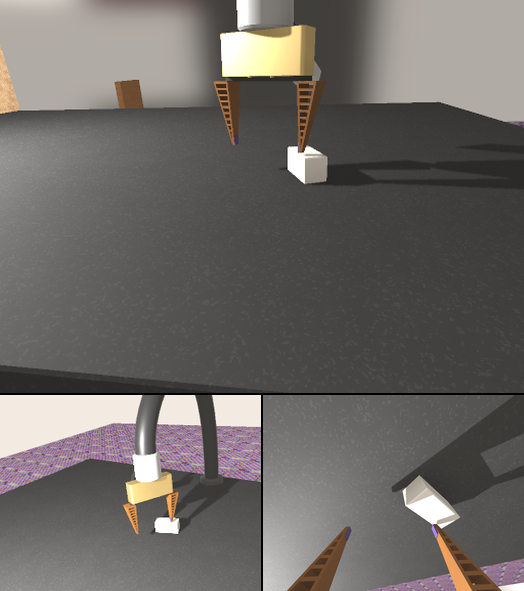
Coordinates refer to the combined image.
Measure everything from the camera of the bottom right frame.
Question: Between the surface at (426, 423) and the surface at (512, 516), what's closest to the camera?
Answer: the surface at (426, 423)

Question: Let me know whether the surface at (516, 423) is farther from the camera than 9 inches.
Answer: no

Question: Camera-to-surface at (320, 537) range (inches)? Roughly is fine.
Answer: roughly 8 inches

Question: I'd like the distance from the camera to the block at (428, 503). Answer in inches. Roughly is fine.
Answer: roughly 4 inches

Question: please estimate depth for the surface at (437, 451)
Answer in inches. Roughly is fine.
Answer: roughly 5 inches

Question: Give the depth of the surface at (480, 540) relative to the camera. Answer in inches. Roughly is fine.
Answer: roughly 9 inches

